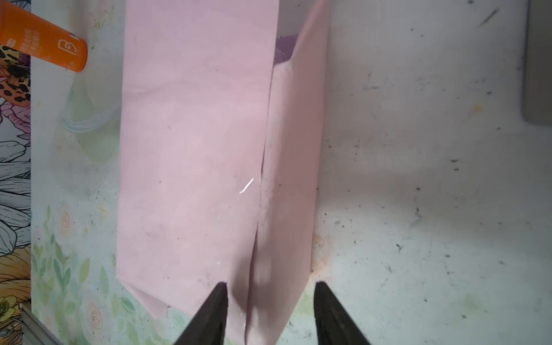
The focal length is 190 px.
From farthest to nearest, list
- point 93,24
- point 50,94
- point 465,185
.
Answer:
point 50,94, point 93,24, point 465,185

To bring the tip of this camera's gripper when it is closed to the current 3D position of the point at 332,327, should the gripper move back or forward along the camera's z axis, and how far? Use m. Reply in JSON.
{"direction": "back", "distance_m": 0.027}

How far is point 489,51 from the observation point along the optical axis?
11.7 cm

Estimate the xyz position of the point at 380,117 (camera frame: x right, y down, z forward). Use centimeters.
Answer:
(8.1, -4.5, 14.2)

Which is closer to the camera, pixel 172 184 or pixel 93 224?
pixel 172 184

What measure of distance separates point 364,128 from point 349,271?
0.344 feet

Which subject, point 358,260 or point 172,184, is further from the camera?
point 358,260

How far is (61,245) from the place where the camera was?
0.38m

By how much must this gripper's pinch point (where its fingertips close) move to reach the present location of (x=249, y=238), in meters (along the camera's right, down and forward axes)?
(-0.010, -0.024, 0.003)

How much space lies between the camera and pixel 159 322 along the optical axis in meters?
0.25

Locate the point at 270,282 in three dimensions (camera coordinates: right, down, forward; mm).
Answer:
(0, 48, 100)

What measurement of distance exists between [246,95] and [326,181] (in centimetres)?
9.3

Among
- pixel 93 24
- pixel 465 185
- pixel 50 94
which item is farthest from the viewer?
pixel 50 94

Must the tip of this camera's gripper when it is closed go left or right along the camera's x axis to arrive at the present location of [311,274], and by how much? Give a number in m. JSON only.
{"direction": "right", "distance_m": 0.036}

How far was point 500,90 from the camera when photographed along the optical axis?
0.377ft

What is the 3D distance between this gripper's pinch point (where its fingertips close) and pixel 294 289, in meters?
0.05

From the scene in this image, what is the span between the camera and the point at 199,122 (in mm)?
114

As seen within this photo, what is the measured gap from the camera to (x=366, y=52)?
0.14 meters

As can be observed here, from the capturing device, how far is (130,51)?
13.7 cm

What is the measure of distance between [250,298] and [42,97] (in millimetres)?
600

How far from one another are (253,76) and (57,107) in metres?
0.50

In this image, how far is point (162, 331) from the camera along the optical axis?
0.827ft

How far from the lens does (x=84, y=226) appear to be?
337 millimetres

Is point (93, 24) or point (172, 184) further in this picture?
point (93, 24)

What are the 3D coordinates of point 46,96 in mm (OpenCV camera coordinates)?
(-460, -168, 396)

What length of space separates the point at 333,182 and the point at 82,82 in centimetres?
43.9

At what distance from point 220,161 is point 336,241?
110 millimetres
